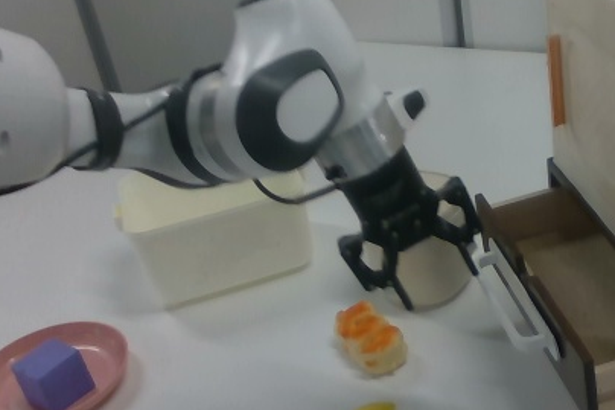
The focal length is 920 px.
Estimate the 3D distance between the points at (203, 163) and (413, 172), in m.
0.20
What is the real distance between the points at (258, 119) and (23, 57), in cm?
19.2
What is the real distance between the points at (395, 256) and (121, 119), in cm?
29.5
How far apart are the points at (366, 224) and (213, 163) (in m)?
0.19
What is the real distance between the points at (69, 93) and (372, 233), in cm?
36.1
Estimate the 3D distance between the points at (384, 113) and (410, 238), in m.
0.14
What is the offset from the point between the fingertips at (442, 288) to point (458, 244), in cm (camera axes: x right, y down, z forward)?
1.7, -4.6, -3.5
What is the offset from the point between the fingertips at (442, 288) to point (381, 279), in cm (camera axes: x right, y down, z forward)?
-6.2, -1.0, -2.9
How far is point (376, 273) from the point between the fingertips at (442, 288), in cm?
7.3
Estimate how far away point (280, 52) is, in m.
0.75
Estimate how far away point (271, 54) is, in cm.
74.9
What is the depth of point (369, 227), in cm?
90.5
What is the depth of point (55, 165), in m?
0.61
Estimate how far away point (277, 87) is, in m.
0.73
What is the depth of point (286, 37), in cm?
75.9
